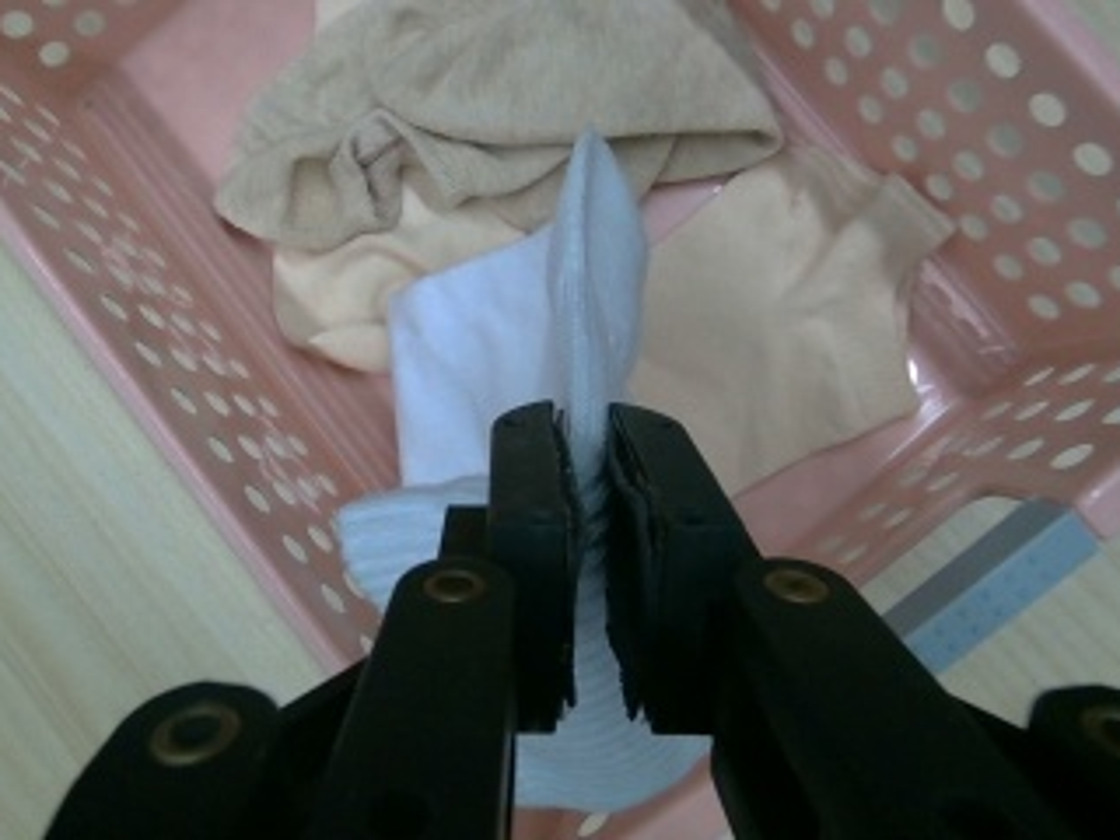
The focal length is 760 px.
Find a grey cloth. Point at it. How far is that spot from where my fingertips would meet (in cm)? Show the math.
Where the fingertips would meet: pixel (573, 463), depth ≈ 11.2 cm
Grey cloth: pixel (456, 89), depth ≈ 22.6 cm
Ahead = object depth − fingertip depth = 22.6 − 11.2 = 11.4 cm
Right of the fingertips ≈ -2.6 cm
Down from the fingertips ≈ -10.5 cm
Distance = √(ahead² + right² + down²) = √(11.4² + (-2.6)² + (-10.5)²) = 15.7 cm
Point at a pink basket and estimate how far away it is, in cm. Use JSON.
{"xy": [1083, 306], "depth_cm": 20.0}
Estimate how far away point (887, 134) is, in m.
0.219
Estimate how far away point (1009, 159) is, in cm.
18.8
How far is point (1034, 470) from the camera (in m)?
0.172
